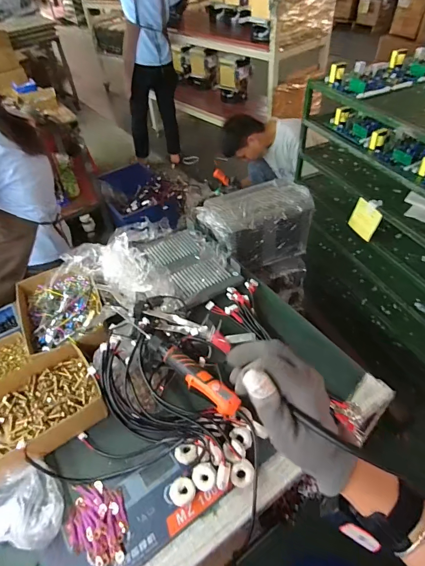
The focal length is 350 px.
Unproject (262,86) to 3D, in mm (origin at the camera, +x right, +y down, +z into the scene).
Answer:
(352, -1390, 2465)

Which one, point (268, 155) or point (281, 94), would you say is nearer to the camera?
point (268, 155)

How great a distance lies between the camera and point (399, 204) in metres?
1.04

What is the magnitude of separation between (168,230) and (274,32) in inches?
55.75

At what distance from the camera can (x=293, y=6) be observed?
1.80 meters

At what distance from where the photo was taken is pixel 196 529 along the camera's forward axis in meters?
0.58

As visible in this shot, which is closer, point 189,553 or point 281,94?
point 189,553

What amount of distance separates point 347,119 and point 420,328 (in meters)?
0.72

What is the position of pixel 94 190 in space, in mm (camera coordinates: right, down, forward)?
(-751, -591, 2215)

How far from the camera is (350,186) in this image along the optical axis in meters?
1.12

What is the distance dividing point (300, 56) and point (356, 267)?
1.44 metres

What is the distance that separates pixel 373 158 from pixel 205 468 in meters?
0.91

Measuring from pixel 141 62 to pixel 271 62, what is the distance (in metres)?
0.88

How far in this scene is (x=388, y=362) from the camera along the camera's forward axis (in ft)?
4.39

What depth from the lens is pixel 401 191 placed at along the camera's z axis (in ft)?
3.56

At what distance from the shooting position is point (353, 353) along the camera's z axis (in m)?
1.55

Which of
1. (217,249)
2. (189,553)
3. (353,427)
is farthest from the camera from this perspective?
(217,249)

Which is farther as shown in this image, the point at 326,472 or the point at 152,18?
the point at 152,18

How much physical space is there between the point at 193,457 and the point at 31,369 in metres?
0.41

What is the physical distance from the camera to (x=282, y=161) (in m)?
1.89

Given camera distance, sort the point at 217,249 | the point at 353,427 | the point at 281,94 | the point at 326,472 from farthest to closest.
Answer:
the point at 281,94, the point at 217,249, the point at 353,427, the point at 326,472

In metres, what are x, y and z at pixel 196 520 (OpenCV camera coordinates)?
(-0.026, 0.403, 0.591)

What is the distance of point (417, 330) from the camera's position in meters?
1.16
